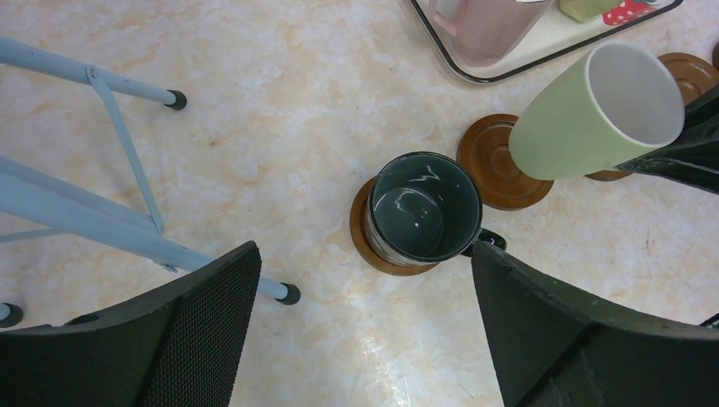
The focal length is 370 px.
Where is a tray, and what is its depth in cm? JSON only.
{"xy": [558, 36], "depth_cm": 45.3}
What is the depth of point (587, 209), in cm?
40.2
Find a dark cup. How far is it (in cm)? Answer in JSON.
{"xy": [423, 216], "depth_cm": 37.3}
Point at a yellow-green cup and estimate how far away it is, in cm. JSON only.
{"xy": [582, 137], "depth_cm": 25.5}
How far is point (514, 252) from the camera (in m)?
0.38
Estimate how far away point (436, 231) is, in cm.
37.1
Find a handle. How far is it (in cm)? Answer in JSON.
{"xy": [448, 25], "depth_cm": 38.6}
